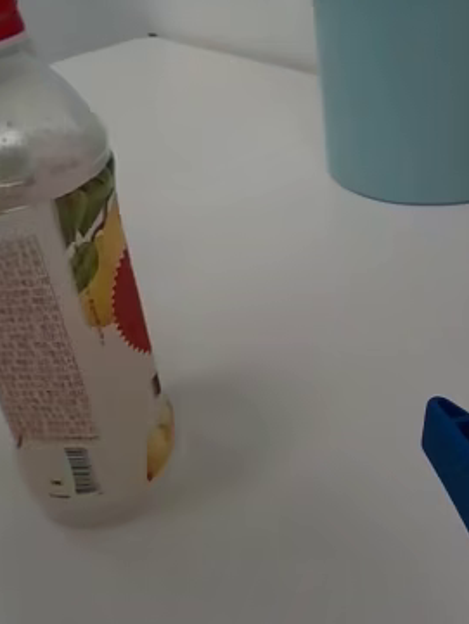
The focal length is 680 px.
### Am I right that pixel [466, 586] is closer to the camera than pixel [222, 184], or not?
yes

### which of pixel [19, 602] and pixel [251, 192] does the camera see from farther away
pixel [251, 192]

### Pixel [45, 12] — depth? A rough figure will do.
around 130 cm

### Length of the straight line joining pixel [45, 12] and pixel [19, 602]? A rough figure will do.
around 130 cm

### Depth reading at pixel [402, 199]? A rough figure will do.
around 46 cm

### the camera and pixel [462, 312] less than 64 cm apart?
yes

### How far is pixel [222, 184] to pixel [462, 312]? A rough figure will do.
around 23 cm

